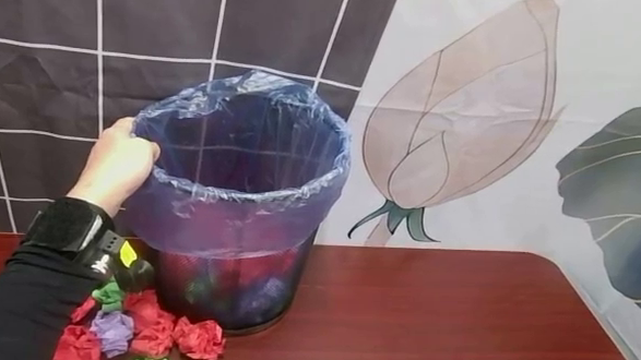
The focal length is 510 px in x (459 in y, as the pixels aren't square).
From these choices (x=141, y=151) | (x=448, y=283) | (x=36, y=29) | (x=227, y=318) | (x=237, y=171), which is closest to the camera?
(x=141, y=151)

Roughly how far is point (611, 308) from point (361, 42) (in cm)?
56.9

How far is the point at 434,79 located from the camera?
2.099ft

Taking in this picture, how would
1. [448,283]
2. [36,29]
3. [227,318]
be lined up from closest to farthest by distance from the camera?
[36,29]
[227,318]
[448,283]

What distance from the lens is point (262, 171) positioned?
685mm

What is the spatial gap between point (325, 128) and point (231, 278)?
0.218 m

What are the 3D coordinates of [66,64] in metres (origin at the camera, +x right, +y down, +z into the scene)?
(-0.273, -0.139, 0.535)

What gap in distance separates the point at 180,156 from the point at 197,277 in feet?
0.556

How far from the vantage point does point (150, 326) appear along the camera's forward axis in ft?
1.878

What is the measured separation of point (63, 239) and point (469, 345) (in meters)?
0.525

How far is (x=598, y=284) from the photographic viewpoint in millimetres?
815

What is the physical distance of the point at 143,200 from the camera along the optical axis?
48.5cm

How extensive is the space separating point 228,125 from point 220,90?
0.058 meters

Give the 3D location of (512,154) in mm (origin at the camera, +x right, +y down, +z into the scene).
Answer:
(253, -37, 726)

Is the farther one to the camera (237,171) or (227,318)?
(237,171)

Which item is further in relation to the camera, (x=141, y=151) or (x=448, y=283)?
(x=448, y=283)

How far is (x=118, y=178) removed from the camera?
425mm

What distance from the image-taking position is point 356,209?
2.526 feet

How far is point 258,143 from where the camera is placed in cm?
65.3

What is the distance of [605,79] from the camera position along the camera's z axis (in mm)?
670

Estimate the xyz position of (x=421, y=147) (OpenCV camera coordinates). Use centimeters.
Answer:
(13.2, -4.6, 70.5)

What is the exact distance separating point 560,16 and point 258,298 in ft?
1.581
